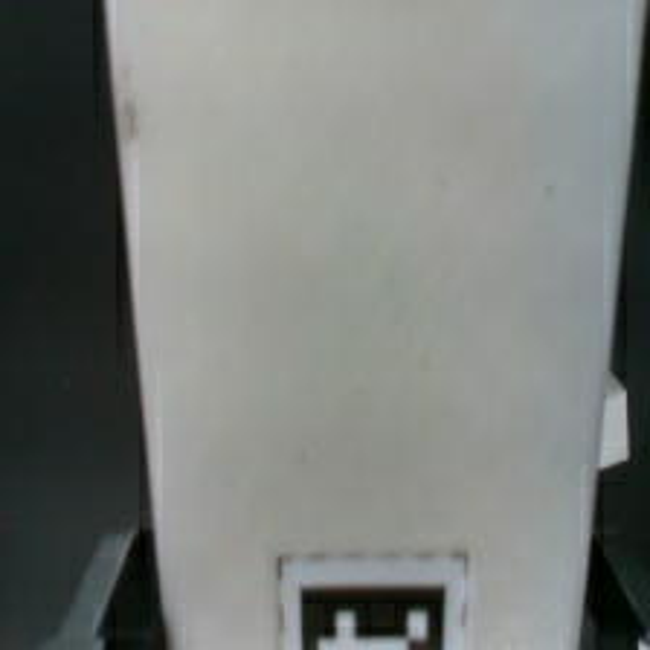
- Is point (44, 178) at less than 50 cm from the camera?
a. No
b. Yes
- b.
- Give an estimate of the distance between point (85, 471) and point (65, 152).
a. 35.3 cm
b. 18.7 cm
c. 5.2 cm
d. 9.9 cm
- d.
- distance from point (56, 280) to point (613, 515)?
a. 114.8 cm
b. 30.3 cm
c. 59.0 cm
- b.
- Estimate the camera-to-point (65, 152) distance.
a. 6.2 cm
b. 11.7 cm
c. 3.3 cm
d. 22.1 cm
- d.
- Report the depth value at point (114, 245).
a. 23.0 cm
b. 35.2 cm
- a.
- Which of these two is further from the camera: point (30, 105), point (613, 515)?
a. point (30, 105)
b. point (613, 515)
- b.
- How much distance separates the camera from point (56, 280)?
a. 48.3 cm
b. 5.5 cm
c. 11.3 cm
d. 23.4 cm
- d.
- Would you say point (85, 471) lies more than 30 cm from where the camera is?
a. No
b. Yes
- a.
